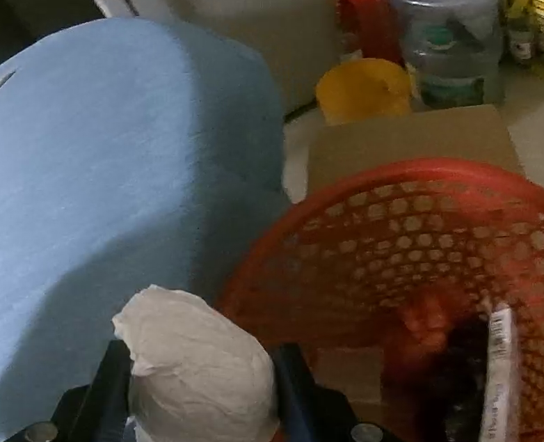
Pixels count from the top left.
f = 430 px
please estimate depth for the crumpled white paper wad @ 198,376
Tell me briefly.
The depth is 96 millimetres.
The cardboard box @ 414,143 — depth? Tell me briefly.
Looks like 429 millimetres.
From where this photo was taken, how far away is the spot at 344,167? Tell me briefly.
The spot at 344,167 sits about 440 millimetres away.
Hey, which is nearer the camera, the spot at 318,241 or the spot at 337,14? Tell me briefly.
Closer: the spot at 318,241
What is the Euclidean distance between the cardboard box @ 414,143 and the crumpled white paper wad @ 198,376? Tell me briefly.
Best guess: 391 millimetres.
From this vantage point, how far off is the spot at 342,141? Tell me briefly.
That's 461 millimetres.
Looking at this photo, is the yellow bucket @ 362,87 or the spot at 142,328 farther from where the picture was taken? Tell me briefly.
My answer is the yellow bucket @ 362,87.
